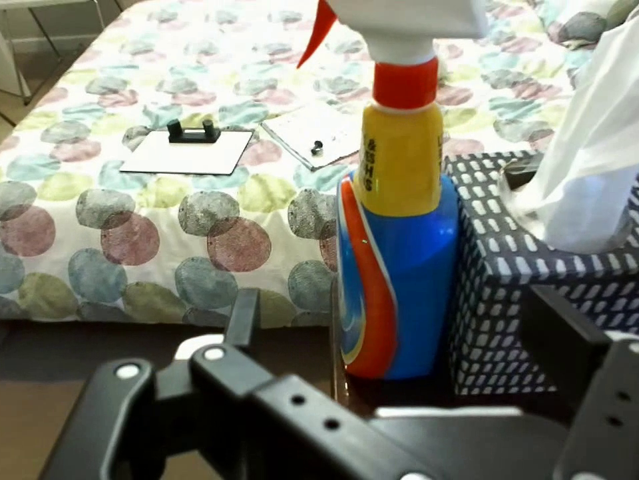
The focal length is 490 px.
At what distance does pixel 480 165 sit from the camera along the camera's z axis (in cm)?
30.3

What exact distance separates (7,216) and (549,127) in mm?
1317

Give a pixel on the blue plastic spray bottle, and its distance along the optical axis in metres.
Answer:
(413, 259), 0.260 metres

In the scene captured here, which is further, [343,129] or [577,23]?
[577,23]

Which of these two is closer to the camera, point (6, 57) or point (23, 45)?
point (6, 57)

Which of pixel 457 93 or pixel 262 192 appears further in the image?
pixel 457 93

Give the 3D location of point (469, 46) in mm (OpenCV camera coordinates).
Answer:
(484, -626, 1602)

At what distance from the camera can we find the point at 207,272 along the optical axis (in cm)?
103.1

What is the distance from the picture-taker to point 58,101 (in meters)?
1.47

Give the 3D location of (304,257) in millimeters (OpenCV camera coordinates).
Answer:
(-32, 35, 1004)

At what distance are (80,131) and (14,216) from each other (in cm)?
34.0

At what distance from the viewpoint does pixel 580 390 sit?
13.1 centimetres

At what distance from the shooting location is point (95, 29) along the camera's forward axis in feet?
8.80

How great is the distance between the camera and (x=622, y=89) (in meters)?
0.23

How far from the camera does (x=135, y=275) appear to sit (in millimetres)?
1051

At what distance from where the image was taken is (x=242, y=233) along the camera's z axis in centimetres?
103.2

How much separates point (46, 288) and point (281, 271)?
21.52 inches

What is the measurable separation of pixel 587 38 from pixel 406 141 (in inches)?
63.44
